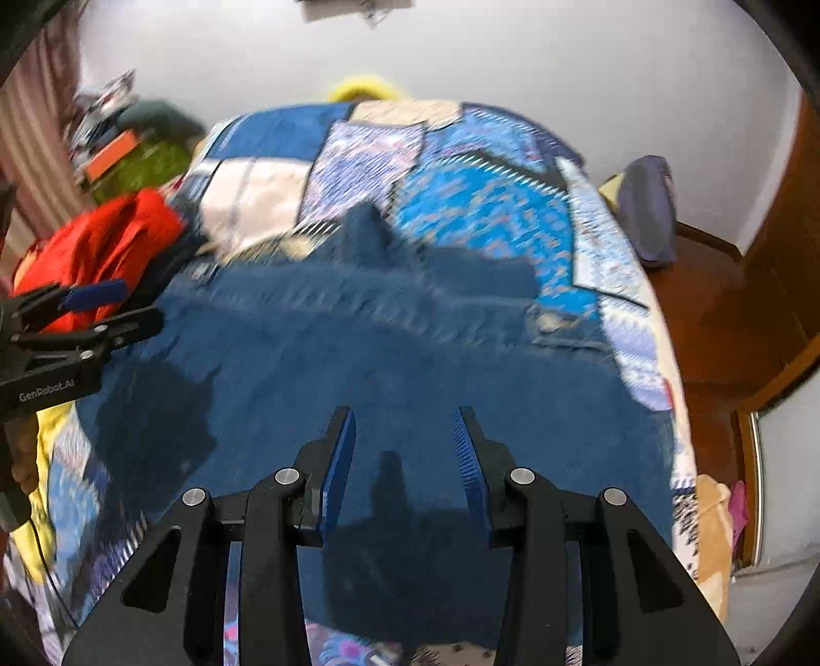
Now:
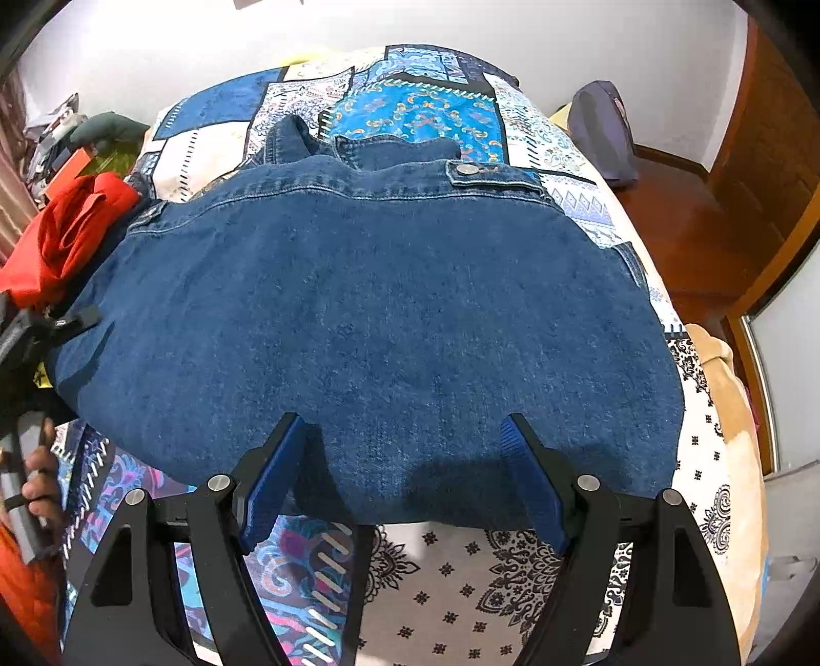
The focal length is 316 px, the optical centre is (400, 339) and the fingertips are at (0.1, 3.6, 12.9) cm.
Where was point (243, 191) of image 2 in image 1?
[316, 297]
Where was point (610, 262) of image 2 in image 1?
[652, 435]
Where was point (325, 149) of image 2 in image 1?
[402, 253]
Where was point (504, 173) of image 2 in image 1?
[580, 331]
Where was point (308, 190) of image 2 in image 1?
[390, 324]
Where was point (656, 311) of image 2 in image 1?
[675, 463]
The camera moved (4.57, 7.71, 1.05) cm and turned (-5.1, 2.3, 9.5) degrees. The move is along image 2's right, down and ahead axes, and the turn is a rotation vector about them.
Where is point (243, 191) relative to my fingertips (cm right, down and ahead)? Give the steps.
Match in image 1: (316, 297)
Lens distortion: too large to triangulate
Depth: about 20.5 cm
Right of the camera: about -12.3 cm
Down from the camera: about -11.6 cm
From the fingertips = (right, down, depth) - fingertips = (-12.3, -11.6, 20.5) - (0.1, 3.6, 12.9) = (-12.4, -15.2, 7.6) cm
If I closed now, would that point be between the fingertips? no
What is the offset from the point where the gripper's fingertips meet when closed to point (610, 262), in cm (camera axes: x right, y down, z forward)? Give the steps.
Match in image 1: (652, 435)
Lens distortion: too large to triangulate
Depth: about 16.5 cm
Right of the camera: about 13.5 cm
Down from the camera: about -4.9 cm
From the fingertips = (right, down, depth) - fingertips = (13.5, -4.9, 16.5) - (0.1, 3.6, 12.9) = (13.4, -8.5, 3.6) cm
If I closed now, would that point be between the fingertips? no
